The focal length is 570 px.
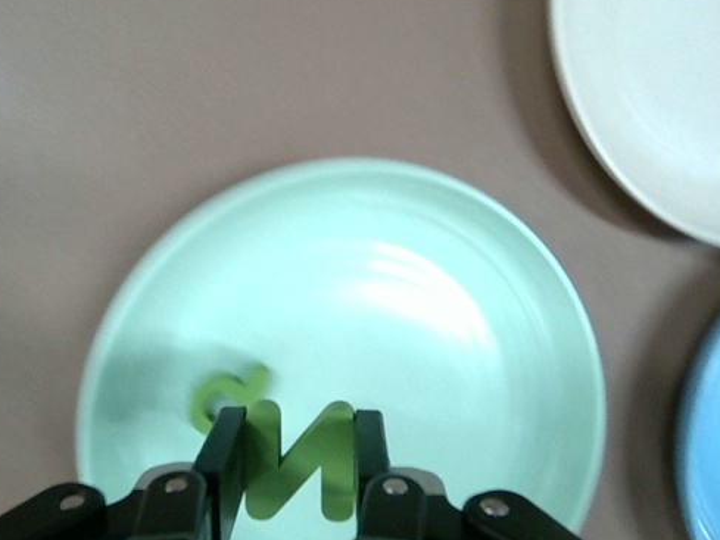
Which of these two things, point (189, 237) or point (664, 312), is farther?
point (664, 312)

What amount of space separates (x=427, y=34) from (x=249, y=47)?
7.6 cm

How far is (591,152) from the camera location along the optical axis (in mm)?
258

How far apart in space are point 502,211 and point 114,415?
158 mm

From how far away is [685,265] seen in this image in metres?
0.273

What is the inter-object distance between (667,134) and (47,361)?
0.280 metres

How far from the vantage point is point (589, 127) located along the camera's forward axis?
23.5cm

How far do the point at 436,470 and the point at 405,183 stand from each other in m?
0.121

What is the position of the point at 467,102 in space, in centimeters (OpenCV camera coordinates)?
(4.6, -7.2, 24.5)

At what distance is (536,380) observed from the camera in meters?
0.245

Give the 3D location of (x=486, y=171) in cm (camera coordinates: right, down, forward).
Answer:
(5.5, -4.3, 24.8)

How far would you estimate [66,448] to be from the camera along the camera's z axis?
8.57 inches

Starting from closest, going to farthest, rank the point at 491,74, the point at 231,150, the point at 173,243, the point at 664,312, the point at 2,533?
the point at 2,533
the point at 173,243
the point at 231,150
the point at 491,74
the point at 664,312

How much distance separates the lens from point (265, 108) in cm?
22.6

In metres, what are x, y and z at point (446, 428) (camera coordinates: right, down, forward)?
(0.036, 0.066, 0.243)

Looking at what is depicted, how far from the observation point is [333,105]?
0.761 ft

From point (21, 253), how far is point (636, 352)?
0.267 metres

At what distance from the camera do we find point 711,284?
0.909 feet

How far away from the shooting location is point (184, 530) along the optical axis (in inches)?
3.87

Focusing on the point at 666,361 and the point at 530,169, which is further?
the point at 666,361

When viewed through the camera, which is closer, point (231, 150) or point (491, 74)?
point (231, 150)

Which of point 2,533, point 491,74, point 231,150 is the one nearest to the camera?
point 2,533

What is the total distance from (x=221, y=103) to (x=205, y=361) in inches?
3.99
